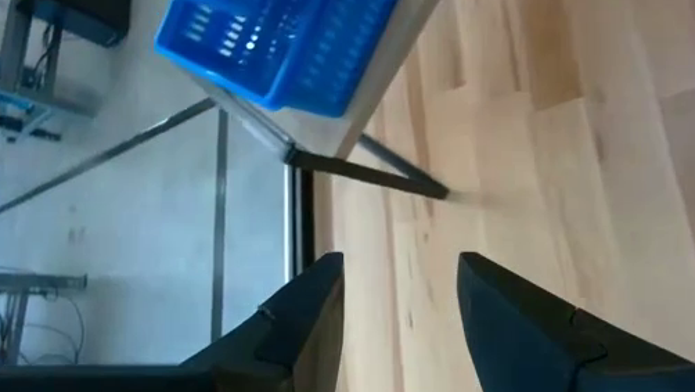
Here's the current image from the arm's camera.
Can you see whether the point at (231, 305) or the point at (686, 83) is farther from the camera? The point at (231, 305).
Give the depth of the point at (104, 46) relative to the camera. 10.7 feet.
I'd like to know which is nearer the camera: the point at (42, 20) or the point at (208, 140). The point at (208, 140).
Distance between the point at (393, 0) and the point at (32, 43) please 12.9 feet.
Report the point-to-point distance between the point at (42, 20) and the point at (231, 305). 8.3 feet.
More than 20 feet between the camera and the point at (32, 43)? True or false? False.
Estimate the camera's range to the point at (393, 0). 0.9 feet.
